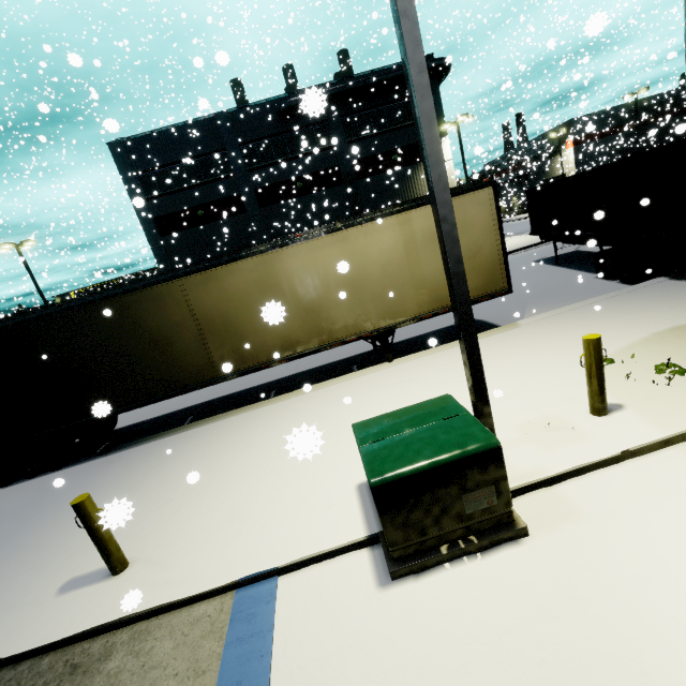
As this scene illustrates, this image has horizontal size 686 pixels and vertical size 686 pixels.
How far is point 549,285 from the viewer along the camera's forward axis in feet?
42.3

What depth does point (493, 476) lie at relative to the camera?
3.45 meters

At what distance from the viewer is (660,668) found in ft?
7.78

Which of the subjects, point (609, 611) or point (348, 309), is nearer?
point (609, 611)

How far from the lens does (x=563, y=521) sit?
360cm

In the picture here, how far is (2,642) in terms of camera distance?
3.99 m

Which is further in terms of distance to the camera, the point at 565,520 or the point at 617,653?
the point at 565,520

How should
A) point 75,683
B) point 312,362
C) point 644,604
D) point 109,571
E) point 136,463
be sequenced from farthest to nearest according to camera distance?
point 312,362
point 136,463
point 109,571
point 75,683
point 644,604

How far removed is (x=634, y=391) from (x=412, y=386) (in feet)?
12.0

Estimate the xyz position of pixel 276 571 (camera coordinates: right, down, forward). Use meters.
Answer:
(-0.77, 2.62, 3.93)

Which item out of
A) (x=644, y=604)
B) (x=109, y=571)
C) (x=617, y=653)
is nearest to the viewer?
(x=617, y=653)

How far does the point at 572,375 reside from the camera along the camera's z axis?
19.6 feet

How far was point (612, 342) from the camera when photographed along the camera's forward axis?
22.1 feet

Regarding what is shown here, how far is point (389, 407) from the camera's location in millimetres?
6746

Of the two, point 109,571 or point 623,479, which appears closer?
point 623,479

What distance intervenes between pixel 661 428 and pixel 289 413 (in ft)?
20.8

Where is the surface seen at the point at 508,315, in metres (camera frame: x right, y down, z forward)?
(5.27, -0.87, 10.91)

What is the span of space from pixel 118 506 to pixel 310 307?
6.64m

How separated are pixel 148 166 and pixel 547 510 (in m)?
31.4

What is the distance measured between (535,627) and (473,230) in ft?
24.9

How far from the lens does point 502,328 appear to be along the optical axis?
9.09 m

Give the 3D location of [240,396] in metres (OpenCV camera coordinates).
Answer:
(-3.23, 1.67, 10.83)

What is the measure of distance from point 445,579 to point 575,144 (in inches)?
2408
